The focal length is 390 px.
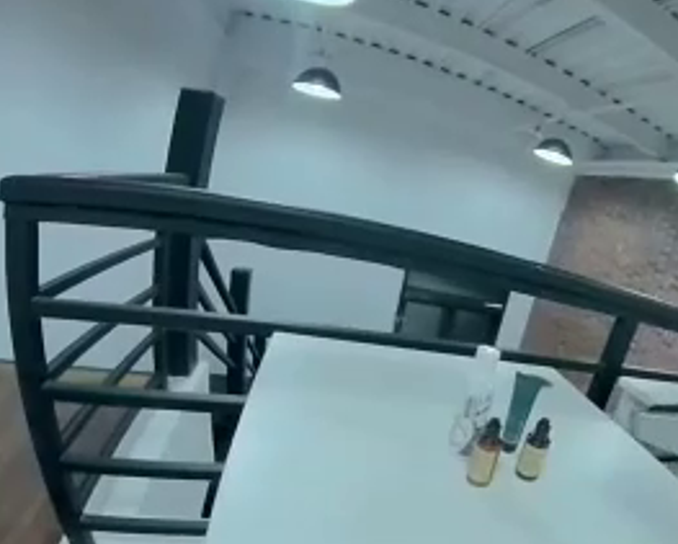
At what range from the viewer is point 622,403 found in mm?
806

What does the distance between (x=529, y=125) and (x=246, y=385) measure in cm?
535.2

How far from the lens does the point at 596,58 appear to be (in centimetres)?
333.1

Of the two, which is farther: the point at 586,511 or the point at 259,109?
the point at 259,109

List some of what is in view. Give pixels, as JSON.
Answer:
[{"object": "group", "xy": [501, 447]}]

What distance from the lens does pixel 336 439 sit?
0.448m

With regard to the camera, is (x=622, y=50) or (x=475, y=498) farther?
(x=622, y=50)

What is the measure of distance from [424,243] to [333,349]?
0.878ft

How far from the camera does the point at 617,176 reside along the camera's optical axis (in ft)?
16.575

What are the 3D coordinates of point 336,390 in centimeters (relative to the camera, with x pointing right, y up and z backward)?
(-1.0, -16.6, -57.1)

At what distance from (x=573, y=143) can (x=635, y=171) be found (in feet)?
4.432

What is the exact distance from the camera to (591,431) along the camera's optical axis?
50.2cm

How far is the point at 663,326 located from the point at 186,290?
1.884 metres

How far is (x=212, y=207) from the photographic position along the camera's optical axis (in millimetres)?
780

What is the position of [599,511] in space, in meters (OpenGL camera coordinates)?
(0.273, -0.268, -0.313)

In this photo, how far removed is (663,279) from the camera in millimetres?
3642

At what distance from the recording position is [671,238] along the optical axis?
3683 millimetres
